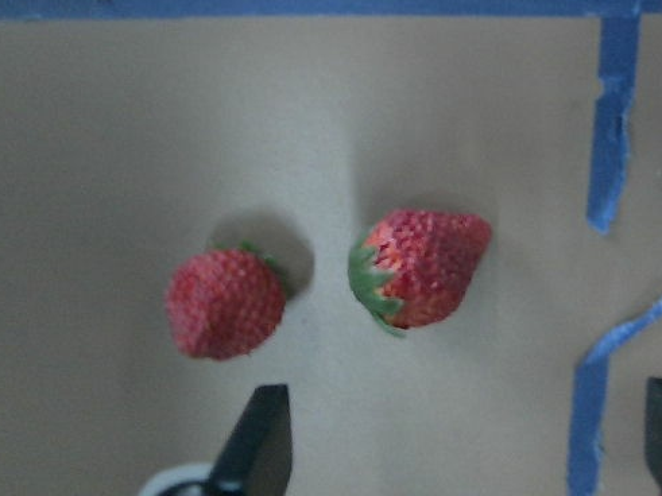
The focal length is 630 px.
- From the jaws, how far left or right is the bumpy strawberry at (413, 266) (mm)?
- left by 13 millimetres
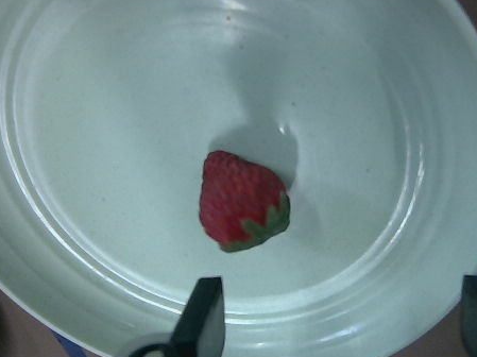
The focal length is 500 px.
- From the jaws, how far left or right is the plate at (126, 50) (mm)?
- left by 71 millimetres
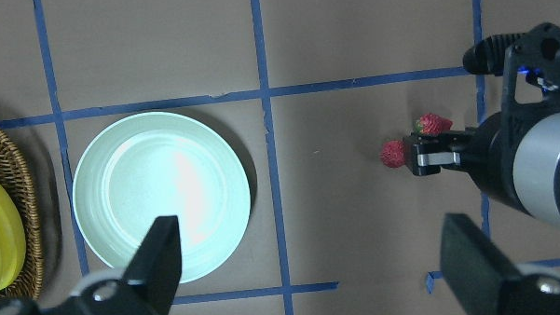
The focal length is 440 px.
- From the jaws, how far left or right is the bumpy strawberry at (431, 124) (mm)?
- right by 147 millimetres
